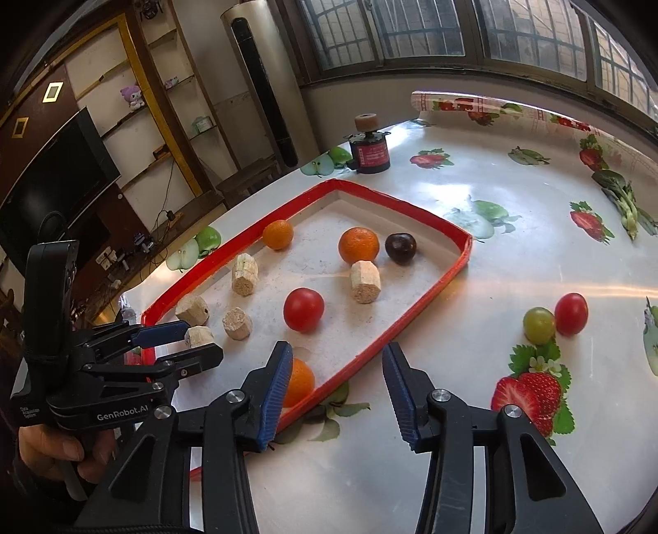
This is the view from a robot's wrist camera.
(1) How much farther off is the point at x=379, y=80 than the point at x=137, y=378? Round it. Tell me briefly.
Solution: Around 42in deeper.
(2) Estimate the real-world distance between the point at x=188, y=443 and the point at x=165, y=276. Round it. Tell me briefly.
Solution: I get 12in.
(3) Does the point at x=504, y=204 or the point at x=165, y=276 sit farther from the camera? Tell me briefly.
Solution: It would be the point at x=165, y=276.
(4) Which one is less deep in the scene, the point at x=339, y=265 or the point at x=191, y=329? Tell me briefly.
Solution: The point at x=191, y=329 is nearer the lens.
